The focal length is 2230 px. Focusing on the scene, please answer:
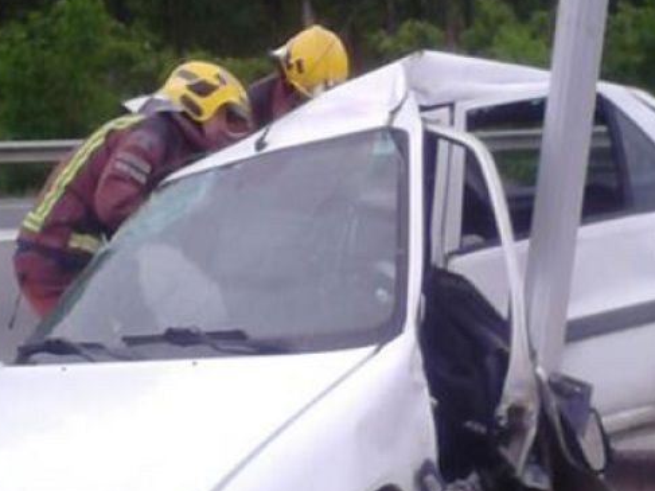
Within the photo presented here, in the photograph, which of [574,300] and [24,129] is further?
[24,129]

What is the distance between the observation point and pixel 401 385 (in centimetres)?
553

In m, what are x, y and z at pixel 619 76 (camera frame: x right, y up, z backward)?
(3.81, 2.21, -29.12)

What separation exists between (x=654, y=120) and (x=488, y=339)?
2078 millimetres

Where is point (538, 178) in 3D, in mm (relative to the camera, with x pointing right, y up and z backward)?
(677, 216, -7155)

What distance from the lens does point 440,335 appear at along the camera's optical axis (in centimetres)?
640

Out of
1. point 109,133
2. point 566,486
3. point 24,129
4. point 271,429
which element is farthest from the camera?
point 24,129

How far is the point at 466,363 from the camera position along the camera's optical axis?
20.8 feet

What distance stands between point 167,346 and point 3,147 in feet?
54.2

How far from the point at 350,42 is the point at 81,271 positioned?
31.1m

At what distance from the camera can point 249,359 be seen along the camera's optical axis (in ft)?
18.4

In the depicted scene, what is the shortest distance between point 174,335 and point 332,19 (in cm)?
3318

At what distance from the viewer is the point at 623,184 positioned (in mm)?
7947

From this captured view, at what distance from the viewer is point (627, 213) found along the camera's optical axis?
785cm

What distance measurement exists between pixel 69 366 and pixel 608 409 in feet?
7.78

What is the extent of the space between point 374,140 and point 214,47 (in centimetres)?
3451

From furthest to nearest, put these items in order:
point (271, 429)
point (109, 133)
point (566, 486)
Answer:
point (109, 133), point (566, 486), point (271, 429)

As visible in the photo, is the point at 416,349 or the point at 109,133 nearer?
the point at 416,349

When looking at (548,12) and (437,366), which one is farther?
(548,12)

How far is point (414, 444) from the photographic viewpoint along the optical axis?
220 inches

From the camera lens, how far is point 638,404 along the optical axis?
302 inches

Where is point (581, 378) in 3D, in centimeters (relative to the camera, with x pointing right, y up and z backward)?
(85, -44, -743)

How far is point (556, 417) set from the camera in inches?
243
